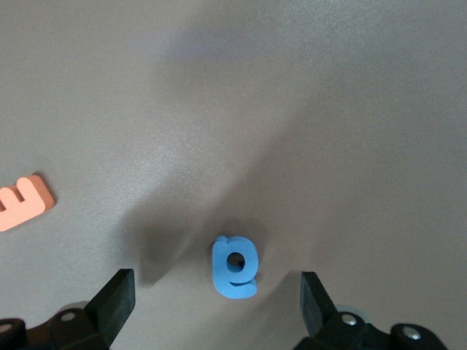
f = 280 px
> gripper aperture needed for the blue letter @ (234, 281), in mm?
23 mm or so.
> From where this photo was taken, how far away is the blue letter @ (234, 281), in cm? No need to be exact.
The blue letter @ (234, 281) sits about 15 cm away.
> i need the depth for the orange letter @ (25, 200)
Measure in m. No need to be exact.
Looks like 0.14 m.
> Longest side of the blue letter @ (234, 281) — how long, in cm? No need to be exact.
close to 3 cm
